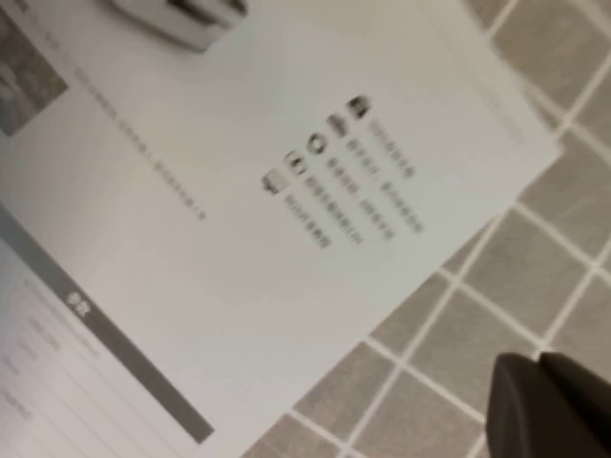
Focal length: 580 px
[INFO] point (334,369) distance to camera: 23.3 cm
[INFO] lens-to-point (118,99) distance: 20.4 cm
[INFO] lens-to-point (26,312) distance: 20.4 cm
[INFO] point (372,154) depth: 22.8 cm
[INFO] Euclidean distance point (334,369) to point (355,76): 11.6 cm
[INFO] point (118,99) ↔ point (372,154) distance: 9.6 cm
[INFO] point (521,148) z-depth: 24.3 cm
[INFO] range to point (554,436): 8.4 cm
